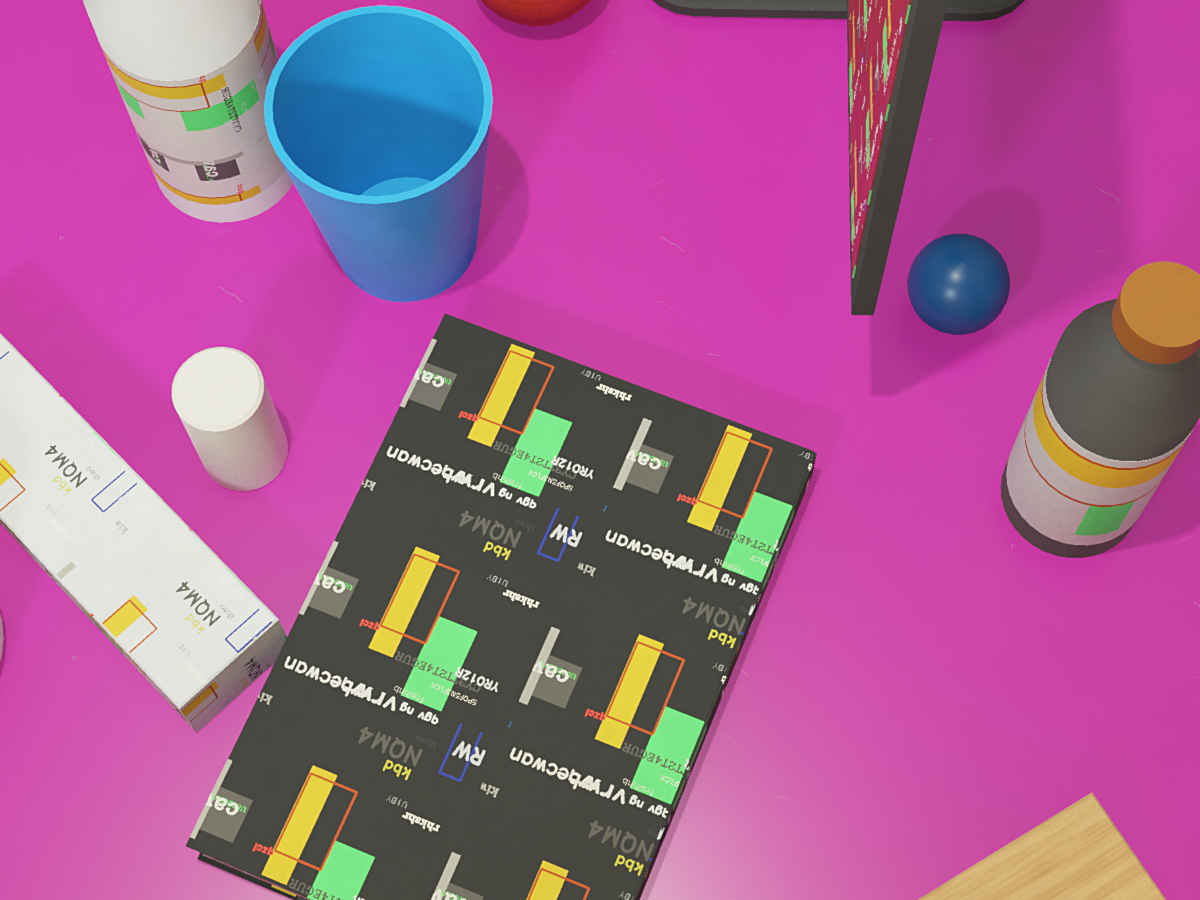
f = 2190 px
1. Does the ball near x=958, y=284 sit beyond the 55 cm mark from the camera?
yes
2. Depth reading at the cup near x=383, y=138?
87.3 cm
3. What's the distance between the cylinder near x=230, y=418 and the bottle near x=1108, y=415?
31.0 cm
